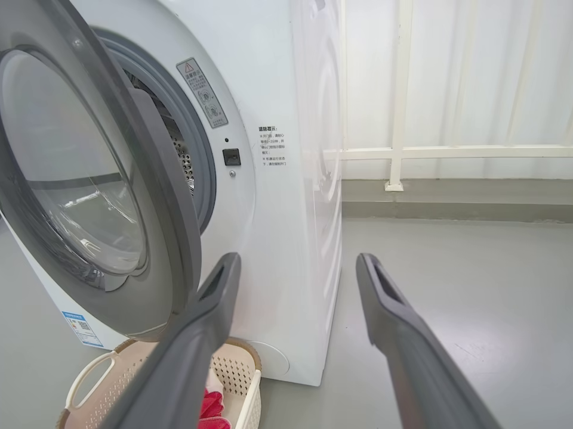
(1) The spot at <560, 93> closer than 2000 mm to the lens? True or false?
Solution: True
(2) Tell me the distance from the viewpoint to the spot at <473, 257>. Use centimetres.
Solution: About 92.8 cm
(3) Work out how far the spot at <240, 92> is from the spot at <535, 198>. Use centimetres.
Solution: About 124.8 cm
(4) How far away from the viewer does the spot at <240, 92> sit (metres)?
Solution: About 0.346 m
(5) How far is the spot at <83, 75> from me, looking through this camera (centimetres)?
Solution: About 22.6 cm
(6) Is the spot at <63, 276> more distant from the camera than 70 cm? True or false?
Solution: False
